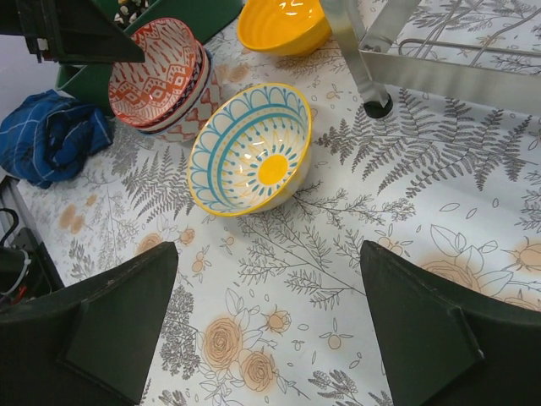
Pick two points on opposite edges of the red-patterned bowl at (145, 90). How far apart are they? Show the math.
Physical size ≈ 11.7 cm
Edge pixels: (122, 120), (184, 23)
Size in pixels = √((184 − 122)² + (120 − 23)²) = 115 px
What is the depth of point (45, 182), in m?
0.555
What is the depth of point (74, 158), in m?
0.509
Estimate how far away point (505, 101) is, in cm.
18.6
